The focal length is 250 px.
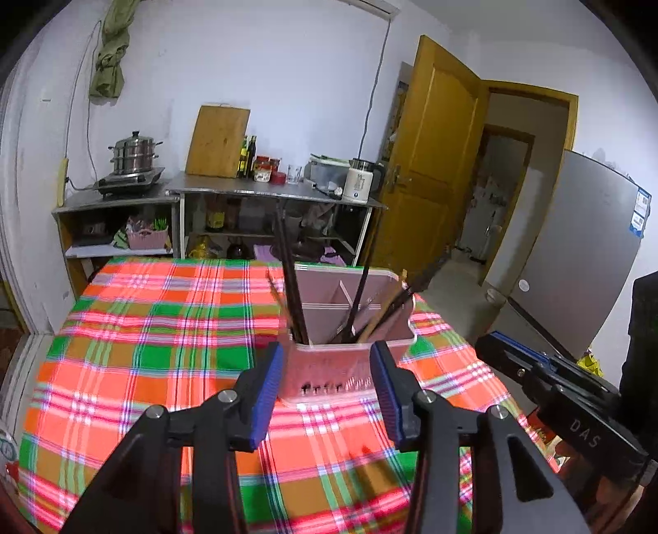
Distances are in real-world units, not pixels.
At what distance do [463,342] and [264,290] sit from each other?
408mm

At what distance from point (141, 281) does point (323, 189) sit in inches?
47.71

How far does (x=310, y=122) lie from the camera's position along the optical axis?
1388mm

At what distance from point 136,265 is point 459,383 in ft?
2.21

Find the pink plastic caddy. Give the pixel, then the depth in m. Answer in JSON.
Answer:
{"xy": [350, 366], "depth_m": 0.262}

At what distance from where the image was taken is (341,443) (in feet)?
0.81

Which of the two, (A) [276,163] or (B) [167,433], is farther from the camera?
(A) [276,163]

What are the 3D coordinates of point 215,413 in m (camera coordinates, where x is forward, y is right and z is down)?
(0.066, -0.034, 0.041)

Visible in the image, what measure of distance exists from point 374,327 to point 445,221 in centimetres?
189.6

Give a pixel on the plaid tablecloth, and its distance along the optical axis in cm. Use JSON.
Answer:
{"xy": [165, 329], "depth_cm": 31.6}

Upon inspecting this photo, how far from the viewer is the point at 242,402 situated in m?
0.07

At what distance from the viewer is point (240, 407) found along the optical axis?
0.07 meters

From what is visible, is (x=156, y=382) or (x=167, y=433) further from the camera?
(x=156, y=382)

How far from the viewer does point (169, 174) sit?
1226 mm

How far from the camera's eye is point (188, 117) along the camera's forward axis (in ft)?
3.57

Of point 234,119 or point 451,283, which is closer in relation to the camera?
point 234,119

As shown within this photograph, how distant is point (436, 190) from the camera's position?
5.275 feet

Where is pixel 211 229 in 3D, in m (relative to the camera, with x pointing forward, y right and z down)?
(1.395, -0.688, -0.317)

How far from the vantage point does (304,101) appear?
1296 mm
